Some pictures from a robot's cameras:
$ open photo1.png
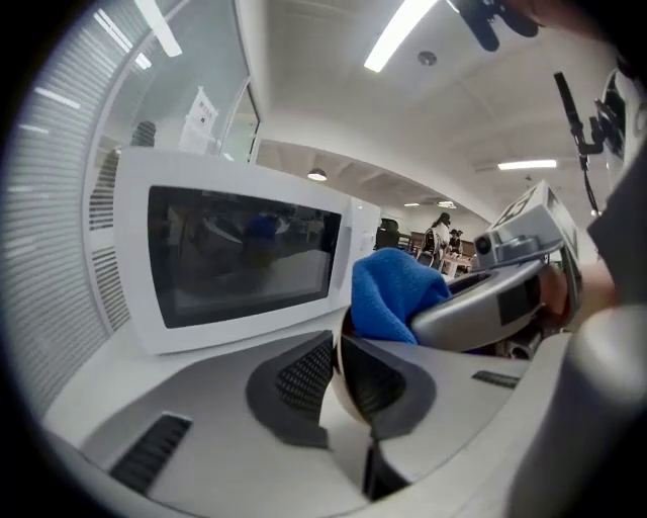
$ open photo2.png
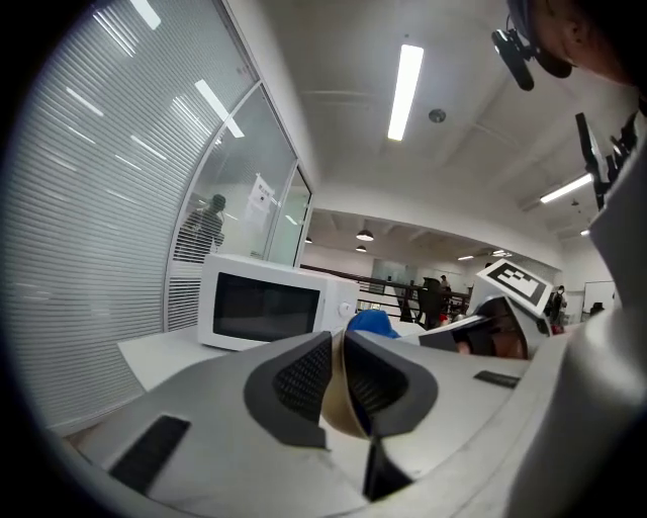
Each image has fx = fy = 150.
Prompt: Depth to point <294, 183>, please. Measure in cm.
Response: ~193 cm.

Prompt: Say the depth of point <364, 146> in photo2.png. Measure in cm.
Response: ~245 cm.

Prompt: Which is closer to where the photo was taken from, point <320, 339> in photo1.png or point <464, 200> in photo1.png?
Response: Point <320, 339> in photo1.png.

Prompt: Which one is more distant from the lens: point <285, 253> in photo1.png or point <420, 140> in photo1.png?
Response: Point <420, 140> in photo1.png.

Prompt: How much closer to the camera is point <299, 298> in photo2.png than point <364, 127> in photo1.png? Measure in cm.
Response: 172 cm.

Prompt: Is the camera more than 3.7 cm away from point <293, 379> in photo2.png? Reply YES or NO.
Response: YES.

